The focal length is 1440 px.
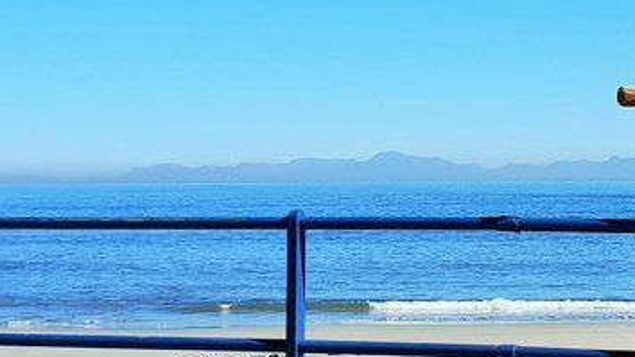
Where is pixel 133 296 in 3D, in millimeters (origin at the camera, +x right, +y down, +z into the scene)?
(-4148, 2680, 33342)

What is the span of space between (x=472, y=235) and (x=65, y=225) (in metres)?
49.8

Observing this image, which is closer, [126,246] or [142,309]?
[142,309]

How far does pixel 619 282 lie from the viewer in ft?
117

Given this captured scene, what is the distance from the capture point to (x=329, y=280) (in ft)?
126

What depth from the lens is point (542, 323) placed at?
24091mm

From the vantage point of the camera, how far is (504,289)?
35161 mm

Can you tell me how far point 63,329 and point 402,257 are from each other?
77.9 feet

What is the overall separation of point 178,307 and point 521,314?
7.22 m

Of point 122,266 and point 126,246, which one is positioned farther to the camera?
point 126,246

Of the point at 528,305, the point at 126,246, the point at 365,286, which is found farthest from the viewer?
the point at 126,246

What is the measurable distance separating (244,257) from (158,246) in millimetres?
5856

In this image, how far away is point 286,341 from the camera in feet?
18.4

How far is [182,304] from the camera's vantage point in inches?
1219

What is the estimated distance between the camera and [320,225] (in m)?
5.67

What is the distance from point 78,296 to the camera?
33241 millimetres

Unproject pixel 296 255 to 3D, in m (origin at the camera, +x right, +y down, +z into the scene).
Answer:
(-0.08, 0.30, 5.60)

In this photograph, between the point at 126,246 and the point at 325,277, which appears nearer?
the point at 325,277

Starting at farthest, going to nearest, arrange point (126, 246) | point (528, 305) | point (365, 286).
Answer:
point (126, 246), point (365, 286), point (528, 305)

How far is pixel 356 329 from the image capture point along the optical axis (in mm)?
22685

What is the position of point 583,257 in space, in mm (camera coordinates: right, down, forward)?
(8383, 2503, 44869)

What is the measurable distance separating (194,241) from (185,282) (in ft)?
54.9

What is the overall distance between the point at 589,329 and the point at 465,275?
18.4 m
